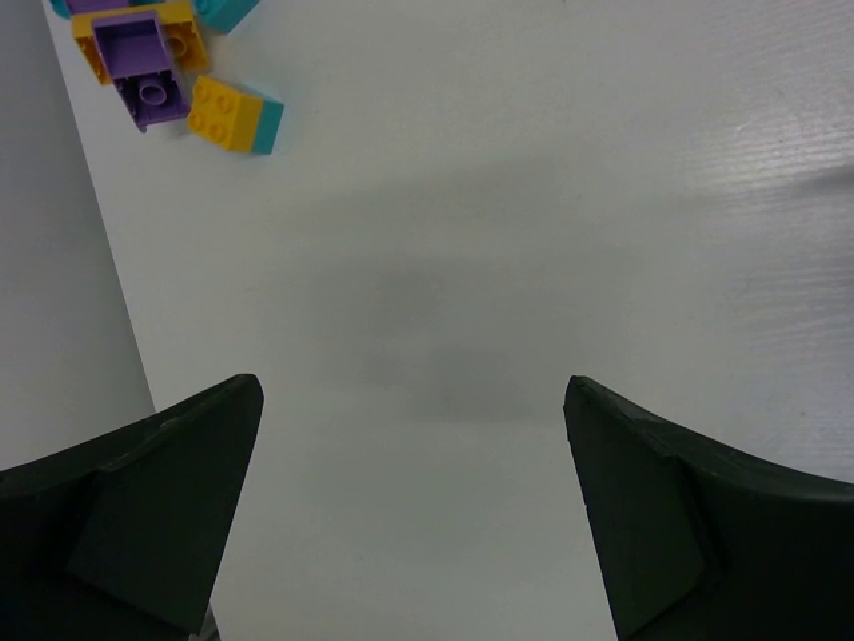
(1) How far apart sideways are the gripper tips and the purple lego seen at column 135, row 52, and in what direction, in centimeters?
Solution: Estimate: 15 cm left.
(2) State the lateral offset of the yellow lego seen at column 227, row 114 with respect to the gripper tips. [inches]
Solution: Maybe 4 in left.
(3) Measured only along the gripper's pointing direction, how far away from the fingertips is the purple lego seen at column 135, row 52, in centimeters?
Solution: Something like 20 cm.
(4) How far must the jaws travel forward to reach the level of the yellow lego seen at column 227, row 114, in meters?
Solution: The yellow lego seen at column 227, row 114 is 0.19 m ahead.
